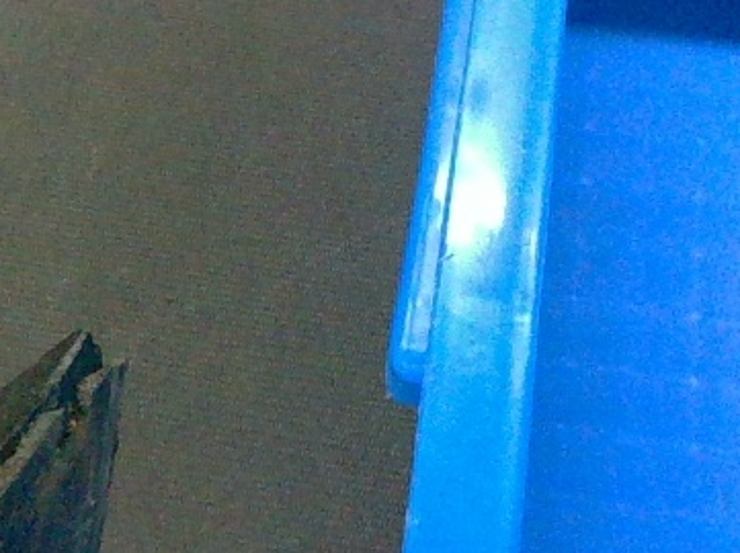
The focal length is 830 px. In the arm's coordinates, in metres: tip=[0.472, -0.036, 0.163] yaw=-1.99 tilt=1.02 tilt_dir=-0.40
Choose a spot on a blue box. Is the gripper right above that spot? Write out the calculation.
Blue box: pixel (726, 115)
Going straight down, the gripper lands at: (456, 391)
Error right in the picture ~ 0.112 m
Error up in the picture ~ 0.136 m
Picture right, in the arm's axes = (cos(yaw), sin(yaw)) = (cos(-1.99), sin(-1.99)) = (-0.407, -0.913)
Picture up, in the arm's axes = (-sin(yaw), cos(yaw)) = (0.913, -0.407)
Move = error right * picture right + error up * picture up = 0.112 * (-0.407, -0.913) + 0.136 * (0.913, -0.407) = (0.079, -0.158) m
New position = tip + move = (0.472, -0.036) + (0.079, -0.158) = (0.551, -0.194) m
Length of the move = sqrt(0.079**2 + (-0.158)**2) = 0.177 m
Lined up (within 0.02 m)? 0.177 >= 0.02, so no
